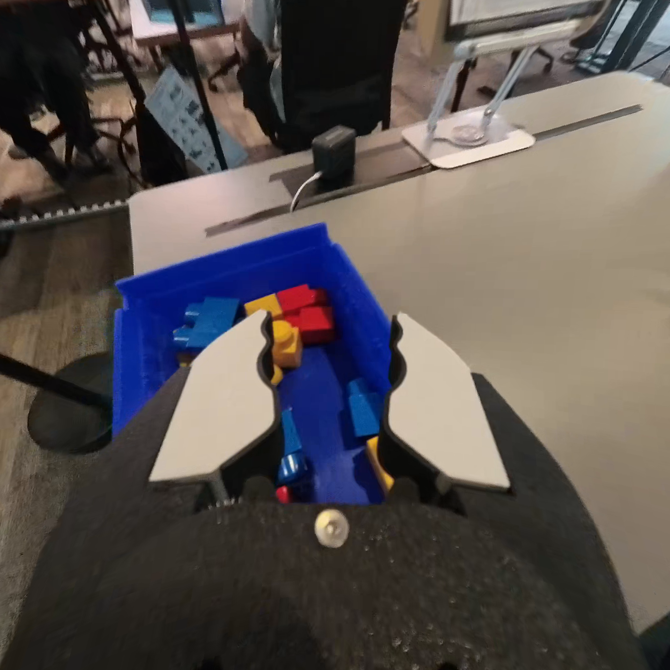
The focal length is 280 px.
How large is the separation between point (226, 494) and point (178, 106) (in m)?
1.804

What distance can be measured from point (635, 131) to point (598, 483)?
2.405ft

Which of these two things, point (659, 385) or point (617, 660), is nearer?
point (617, 660)

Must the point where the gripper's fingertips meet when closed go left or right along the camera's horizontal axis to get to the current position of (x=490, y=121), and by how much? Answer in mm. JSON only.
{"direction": "right", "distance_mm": 336}

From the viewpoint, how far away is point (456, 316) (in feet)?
1.165

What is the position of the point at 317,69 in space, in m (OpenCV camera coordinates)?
(-0.064, -0.977, 1.036)

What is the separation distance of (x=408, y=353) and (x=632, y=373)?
0.369 meters

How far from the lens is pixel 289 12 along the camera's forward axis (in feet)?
2.812

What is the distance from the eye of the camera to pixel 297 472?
0.241 m

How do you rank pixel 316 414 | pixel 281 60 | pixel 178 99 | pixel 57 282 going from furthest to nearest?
pixel 57 282, pixel 178 99, pixel 281 60, pixel 316 414

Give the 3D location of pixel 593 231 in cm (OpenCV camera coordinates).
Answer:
(39.1, -15.7, 42.5)

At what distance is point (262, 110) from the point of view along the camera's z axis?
4.267 feet

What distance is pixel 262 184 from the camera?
520 mm

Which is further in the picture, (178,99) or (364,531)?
(178,99)

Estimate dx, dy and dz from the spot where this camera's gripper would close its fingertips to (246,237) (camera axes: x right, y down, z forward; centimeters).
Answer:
(-13.9, -14.5, 30.1)

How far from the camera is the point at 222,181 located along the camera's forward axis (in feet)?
1.732

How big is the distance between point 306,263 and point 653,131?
789 mm

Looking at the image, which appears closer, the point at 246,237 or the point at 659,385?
the point at 659,385

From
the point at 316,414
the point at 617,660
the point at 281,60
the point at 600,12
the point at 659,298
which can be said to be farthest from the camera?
the point at 281,60

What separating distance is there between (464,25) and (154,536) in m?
0.616

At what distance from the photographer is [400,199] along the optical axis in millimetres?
482

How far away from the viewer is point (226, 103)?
2.466 m

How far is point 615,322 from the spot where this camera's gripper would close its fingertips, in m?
0.396

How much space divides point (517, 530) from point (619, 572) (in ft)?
0.980

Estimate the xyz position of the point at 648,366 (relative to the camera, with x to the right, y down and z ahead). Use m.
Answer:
(0.348, 0.035, 0.312)

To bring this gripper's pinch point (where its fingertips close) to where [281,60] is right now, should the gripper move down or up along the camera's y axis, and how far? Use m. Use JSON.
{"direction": "up", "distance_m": 0.947}

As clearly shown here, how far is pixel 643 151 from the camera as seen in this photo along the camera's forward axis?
53.2cm
